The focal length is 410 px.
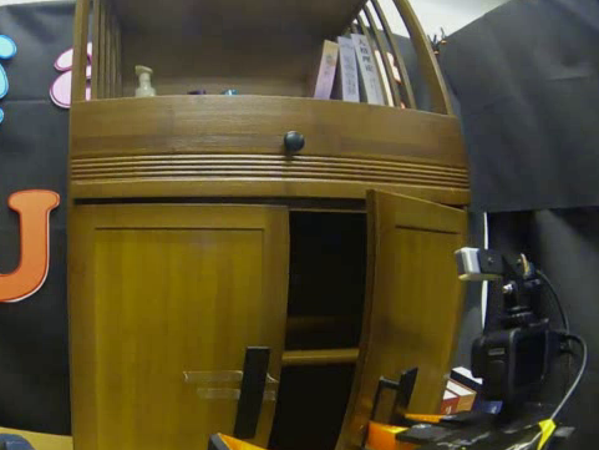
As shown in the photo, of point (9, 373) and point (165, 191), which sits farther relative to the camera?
point (9, 373)

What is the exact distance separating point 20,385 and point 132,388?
1.763 feet

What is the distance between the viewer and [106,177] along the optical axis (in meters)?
0.439

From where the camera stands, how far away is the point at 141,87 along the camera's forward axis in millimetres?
782

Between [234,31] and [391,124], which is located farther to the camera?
[234,31]

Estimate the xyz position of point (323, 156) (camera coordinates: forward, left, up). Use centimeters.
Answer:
(51.9, -3.6, 9.9)

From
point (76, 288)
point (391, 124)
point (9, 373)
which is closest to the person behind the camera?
point (76, 288)

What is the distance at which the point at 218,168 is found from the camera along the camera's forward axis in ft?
1.572

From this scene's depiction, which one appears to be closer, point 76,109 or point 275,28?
point 76,109

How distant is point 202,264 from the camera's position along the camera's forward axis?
0.476 metres

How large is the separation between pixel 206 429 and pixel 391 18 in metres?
1.245

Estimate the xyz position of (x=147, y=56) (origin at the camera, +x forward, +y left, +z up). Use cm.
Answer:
(83.1, 31.3, 46.5)

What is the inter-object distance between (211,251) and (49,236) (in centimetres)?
53.1

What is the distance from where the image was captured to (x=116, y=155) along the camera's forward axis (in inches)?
17.56

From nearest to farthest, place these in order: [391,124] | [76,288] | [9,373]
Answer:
[76,288] → [391,124] → [9,373]

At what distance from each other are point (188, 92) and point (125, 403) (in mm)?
764

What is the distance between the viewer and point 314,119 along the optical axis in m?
0.525

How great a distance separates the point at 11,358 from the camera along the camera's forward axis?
0.699m

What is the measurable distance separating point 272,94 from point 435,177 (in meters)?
0.515

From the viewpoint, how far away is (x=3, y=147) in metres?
0.734

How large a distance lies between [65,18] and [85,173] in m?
0.770

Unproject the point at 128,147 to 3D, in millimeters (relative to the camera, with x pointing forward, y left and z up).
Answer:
(452, 202, 113)

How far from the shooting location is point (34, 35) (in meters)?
0.786
